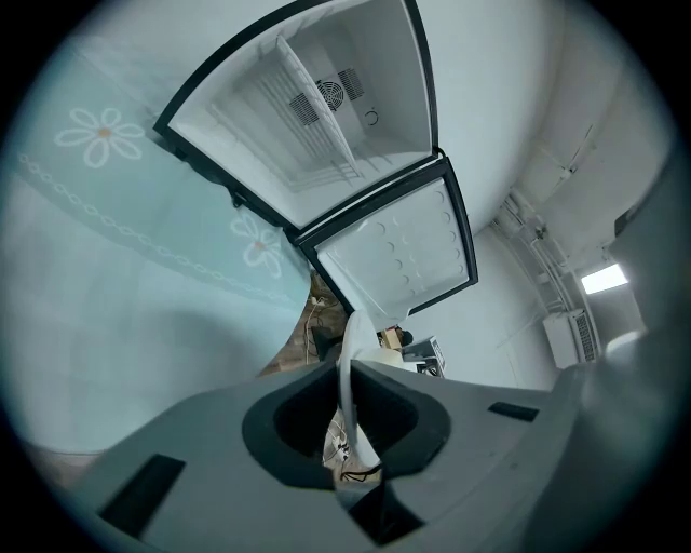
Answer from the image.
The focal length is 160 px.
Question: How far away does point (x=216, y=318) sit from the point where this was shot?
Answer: The camera is 17.0 centimeters from point (x=216, y=318).

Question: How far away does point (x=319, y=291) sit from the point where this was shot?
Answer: The camera is 170.8 centimeters from point (x=319, y=291).

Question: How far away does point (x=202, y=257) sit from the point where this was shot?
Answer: The camera is 18.3 centimeters from point (x=202, y=257).

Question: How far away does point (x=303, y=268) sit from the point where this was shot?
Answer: The camera is 44.1 centimeters from point (x=303, y=268).

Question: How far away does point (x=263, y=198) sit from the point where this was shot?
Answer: The camera is 31.1 centimeters from point (x=263, y=198).

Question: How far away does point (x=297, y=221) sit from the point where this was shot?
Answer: The camera is 41.4 centimeters from point (x=297, y=221).

